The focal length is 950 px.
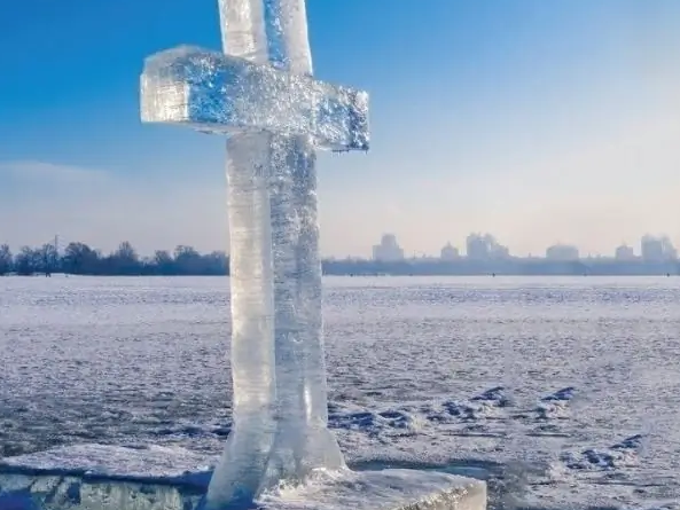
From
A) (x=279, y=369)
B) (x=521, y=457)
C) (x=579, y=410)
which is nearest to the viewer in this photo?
(x=279, y=369)

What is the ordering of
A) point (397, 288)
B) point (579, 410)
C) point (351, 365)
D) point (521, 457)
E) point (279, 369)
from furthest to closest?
point (397, 288), point (351, 365), point (579, 410), point (521, 457), point (279, 369)

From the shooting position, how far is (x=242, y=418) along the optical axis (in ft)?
13.2

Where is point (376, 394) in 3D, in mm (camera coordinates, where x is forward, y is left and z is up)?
(10365, -401, -1532)

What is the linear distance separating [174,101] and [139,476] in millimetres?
1680

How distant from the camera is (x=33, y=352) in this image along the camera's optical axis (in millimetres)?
14785

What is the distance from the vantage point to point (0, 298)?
32862 millimetres

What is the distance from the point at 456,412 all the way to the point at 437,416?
0.40 meters

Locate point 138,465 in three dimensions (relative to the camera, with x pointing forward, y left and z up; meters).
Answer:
(4.37, 0.94, -0.99)

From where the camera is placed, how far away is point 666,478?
6326mm

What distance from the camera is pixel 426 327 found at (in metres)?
20.9

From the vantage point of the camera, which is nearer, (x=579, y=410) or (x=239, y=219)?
(x=239, y=219)

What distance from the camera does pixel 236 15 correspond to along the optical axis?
4174 millimetres

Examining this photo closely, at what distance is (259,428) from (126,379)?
7916 millimetres

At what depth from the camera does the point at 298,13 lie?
14.2ft

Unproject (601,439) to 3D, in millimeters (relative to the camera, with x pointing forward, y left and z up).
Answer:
(7830, -2137, -1512)

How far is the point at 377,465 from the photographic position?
21.4ft

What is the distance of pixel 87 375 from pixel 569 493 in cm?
765

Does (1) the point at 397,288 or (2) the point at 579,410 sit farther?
(1) the point at 397,288

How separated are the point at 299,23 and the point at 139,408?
596 centimetres

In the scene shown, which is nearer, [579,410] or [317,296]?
[317,296]

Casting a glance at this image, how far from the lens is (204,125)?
3775 millimetres

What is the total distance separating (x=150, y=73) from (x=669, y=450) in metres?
5.34
